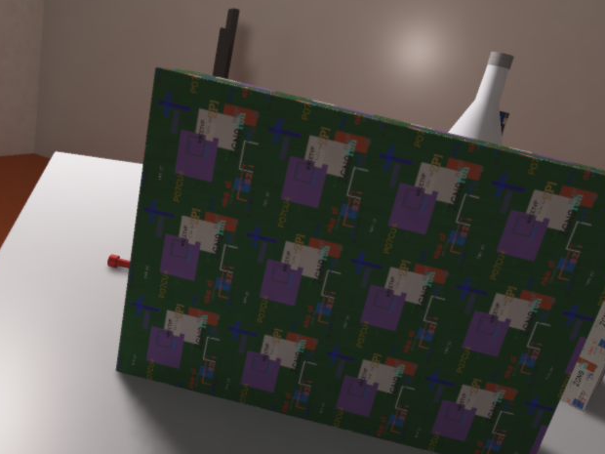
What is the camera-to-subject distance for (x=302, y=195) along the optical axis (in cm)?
29.9

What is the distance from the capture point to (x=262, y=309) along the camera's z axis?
12.70 inches

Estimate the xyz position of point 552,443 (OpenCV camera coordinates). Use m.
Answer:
(0.190, 0.164, 0.379)

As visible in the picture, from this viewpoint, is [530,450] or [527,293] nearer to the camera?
[527,293]

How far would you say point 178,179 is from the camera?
11.98 inches

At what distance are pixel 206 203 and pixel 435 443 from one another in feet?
0.72

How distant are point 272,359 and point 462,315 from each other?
125 mm

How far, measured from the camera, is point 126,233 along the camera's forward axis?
0.58 meters

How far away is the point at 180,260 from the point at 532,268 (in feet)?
0.71

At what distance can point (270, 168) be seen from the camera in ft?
0.97

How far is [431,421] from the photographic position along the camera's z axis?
0.33 meters

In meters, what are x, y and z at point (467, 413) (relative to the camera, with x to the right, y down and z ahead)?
(0.108, 0.122, 0.328)

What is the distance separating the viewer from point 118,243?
55.3 centimetres

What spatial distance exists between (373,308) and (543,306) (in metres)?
0.10

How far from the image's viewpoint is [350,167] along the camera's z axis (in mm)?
292

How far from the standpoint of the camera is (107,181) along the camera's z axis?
765mm

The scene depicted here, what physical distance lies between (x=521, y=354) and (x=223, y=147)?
223mm

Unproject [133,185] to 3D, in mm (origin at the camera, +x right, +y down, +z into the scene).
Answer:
(-260, -65, 775)

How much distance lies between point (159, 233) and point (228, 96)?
0.10 metres
